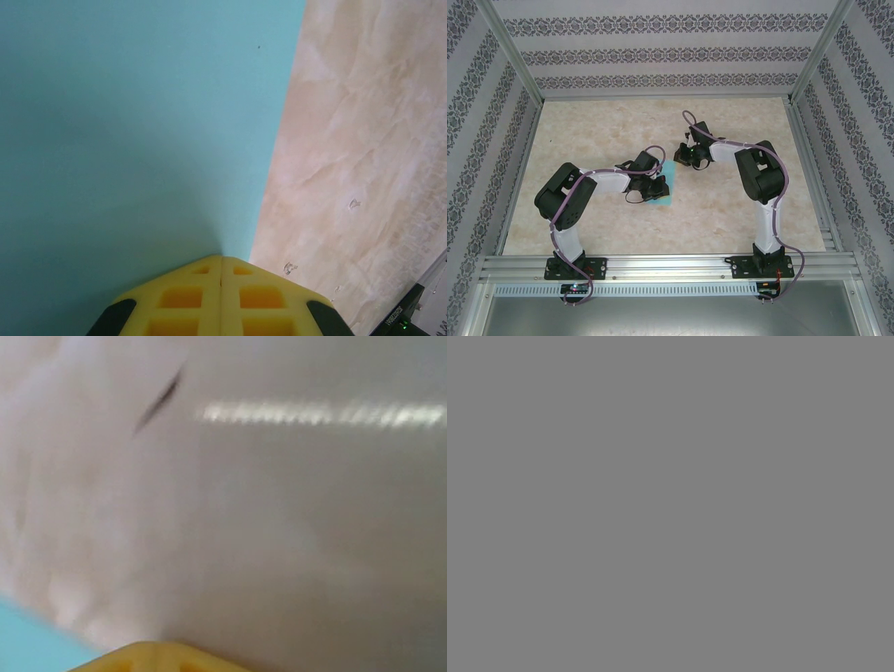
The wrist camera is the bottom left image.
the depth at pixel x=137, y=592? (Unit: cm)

9 cm.

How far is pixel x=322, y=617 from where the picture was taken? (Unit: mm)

Pixel x=322, y=617 sits about 75 mm away.

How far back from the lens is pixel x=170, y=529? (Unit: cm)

Estimated at 8 cm.

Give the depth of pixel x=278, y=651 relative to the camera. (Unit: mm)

Close to 80 mm.

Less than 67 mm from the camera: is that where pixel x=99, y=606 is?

no

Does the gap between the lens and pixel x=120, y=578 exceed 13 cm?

no

